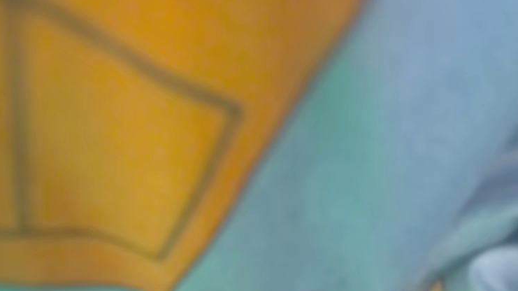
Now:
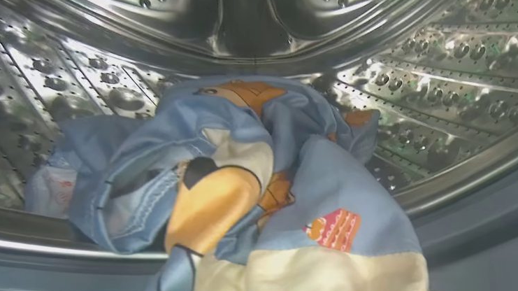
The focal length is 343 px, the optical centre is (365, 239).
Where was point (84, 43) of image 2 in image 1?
out of view
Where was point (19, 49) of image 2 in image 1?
out of view
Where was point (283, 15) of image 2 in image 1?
out of view
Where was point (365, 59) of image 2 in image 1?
out of view
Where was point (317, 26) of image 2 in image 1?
out of view
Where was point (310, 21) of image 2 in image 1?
out of view
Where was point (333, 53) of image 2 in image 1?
out of view
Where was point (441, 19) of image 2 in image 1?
out of view
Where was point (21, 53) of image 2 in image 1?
out of view
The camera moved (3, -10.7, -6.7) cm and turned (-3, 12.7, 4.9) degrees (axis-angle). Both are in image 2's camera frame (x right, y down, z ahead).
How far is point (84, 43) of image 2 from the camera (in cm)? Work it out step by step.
Same point in image 1: out of view, so can't triangulate
Estimated depth ≈ 26.9 cm
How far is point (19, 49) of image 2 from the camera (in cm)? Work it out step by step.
Same point in image 1: out of view, so can't triangulate
Estimated depth ≈ 23.5 cm
